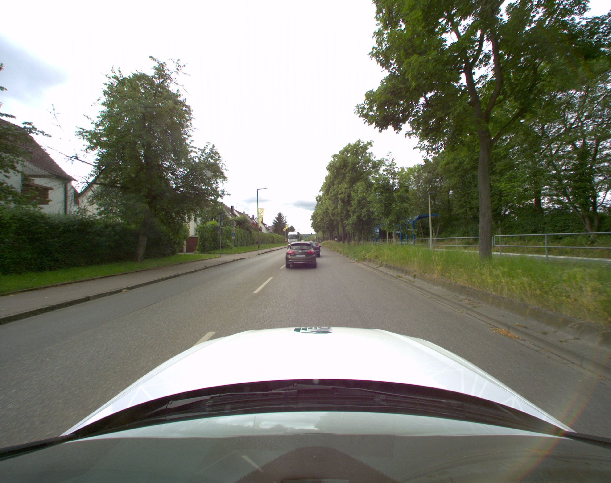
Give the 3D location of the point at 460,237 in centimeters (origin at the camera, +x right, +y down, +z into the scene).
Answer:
(822, -15, 1252)

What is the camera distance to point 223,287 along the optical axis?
7.89 meters

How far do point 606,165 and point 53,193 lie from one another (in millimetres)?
43697

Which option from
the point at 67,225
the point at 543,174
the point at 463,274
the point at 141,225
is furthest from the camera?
the point at 543,174

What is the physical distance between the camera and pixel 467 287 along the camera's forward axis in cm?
555

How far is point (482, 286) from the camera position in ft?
17.4

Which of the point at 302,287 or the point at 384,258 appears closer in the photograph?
the point at 302,287

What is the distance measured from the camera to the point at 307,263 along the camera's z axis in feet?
41.0

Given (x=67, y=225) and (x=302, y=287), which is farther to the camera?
(x=67, y=225)

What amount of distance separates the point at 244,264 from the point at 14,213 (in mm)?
10522

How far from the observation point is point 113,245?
1375 cm

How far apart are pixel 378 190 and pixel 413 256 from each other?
7534mm

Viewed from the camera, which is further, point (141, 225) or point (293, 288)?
point (141, 225)

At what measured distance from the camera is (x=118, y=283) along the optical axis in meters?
8.91

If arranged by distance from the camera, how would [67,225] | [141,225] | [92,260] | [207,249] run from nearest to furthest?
[67,225] < [92,260] < [141,225] < [207,249]

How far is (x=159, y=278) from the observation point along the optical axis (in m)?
10.1

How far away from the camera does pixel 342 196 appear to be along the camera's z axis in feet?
96.0

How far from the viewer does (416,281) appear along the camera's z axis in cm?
773

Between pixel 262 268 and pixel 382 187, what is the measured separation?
9.10 metres

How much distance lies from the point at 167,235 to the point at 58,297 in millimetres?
14112

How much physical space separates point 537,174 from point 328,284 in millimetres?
22603

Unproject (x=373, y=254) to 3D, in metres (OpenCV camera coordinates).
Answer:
(3.75, 0.85, 13.34)

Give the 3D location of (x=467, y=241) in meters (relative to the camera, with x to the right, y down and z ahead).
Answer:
(19.31, 0.11, 28.01)
